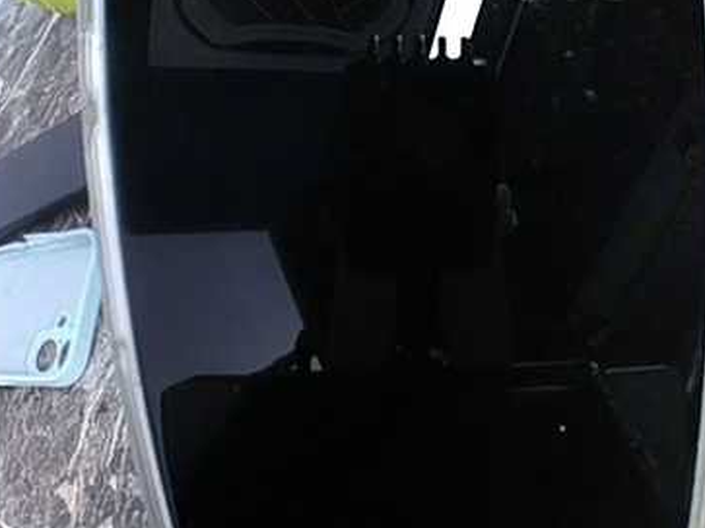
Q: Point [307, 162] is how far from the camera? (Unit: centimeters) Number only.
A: 7
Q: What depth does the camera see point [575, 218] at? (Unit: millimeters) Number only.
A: 68
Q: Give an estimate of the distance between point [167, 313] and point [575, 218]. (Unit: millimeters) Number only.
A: 44
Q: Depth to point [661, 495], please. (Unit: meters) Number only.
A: 0.07
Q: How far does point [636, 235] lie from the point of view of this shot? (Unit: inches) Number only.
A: 3
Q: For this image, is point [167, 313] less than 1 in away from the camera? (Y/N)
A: N.
